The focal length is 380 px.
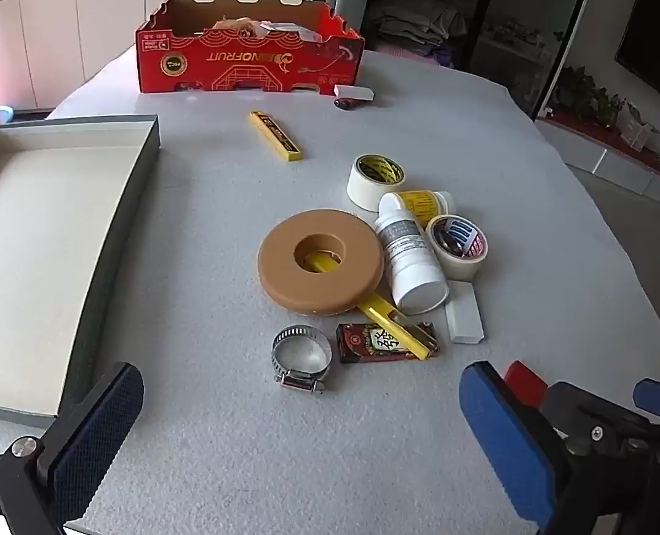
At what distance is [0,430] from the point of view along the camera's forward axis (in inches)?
5.58

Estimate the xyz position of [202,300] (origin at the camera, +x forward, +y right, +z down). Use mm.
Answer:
(239, -84, 22)

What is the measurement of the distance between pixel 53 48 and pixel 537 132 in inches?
63.23

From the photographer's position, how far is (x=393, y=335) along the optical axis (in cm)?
23.4

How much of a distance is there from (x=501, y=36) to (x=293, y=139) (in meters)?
1.503

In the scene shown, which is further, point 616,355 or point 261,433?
point 616,355

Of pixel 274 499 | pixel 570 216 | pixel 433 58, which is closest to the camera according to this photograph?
pixel 274 499

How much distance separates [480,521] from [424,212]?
9.02 inches

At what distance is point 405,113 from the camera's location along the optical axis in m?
0.486

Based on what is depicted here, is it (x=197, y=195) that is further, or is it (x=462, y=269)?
(x=197, y=195)

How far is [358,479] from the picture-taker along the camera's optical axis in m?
0.183

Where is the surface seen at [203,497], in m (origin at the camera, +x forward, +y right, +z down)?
(0.159, -0.062, 0.119)

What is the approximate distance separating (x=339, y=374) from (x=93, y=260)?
0.188 meters

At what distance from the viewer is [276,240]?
0.259 metres

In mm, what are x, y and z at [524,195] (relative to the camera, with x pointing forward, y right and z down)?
(412, 239, -86)

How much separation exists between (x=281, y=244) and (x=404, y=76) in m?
0.489

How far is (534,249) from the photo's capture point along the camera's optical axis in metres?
0.345

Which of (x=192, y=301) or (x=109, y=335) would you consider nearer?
(x=109, y=335)

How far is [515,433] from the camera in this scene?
0.255 ft

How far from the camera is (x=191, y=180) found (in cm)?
31.4

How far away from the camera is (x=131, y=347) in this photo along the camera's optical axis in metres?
0.204

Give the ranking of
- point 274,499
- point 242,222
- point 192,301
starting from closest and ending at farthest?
point 274,499 → point 192,301 → point 242,222

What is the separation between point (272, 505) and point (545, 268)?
316mm
